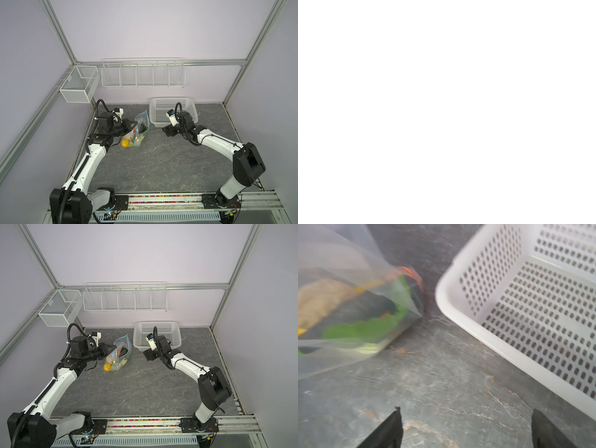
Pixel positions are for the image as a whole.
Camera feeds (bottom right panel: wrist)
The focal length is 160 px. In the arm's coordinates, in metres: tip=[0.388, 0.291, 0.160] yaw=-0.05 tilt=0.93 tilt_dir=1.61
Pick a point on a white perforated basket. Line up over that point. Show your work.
White perforated basket: at (506, 350)
Going straight down, the gripper lands at: (476, 415)
Error right in the image ~ 0.035 m
Error up in the image ~ 0.055 m
Image right, in the arm's axes = (cos(yaw), sin(yaw)) = (cos(-0.05), sin(-0.05)) = (0.999, -0.050)
Image up, in the arm's axes = (-sin(yaw), cos(yaw)) = (0.050, 0.999)
Move = error right * image right + error up * image up = 0.035 * (0.999, -0.050) + 0.055 * (0.050, 0.999) = (0.038, 0.053) m
New position = tip + move = (0.388, 0.291) + (0.038, 0.053) = (0.426, 0.344) m
Distance to move = sqrt(0.038**2 + 0.053**2) = 0.065 m
Already lined up (within 0.02 m)? 0.065 >= 0.02, so no
